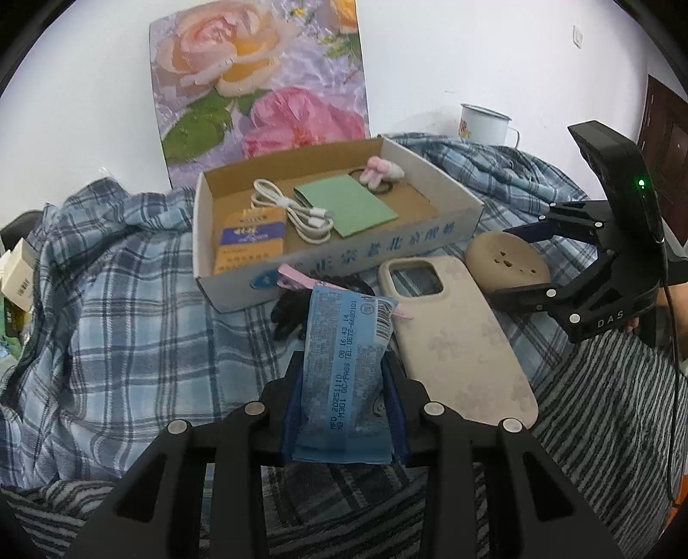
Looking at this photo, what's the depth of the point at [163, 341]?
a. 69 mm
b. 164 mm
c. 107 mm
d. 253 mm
b.
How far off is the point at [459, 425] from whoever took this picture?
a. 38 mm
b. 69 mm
b.
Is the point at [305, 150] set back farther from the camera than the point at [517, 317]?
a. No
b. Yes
b.
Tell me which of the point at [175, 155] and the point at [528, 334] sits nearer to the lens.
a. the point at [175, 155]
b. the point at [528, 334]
b.
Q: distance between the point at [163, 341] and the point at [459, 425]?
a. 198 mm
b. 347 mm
a.
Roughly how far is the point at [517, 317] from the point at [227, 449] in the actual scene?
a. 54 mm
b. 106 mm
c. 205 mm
c.
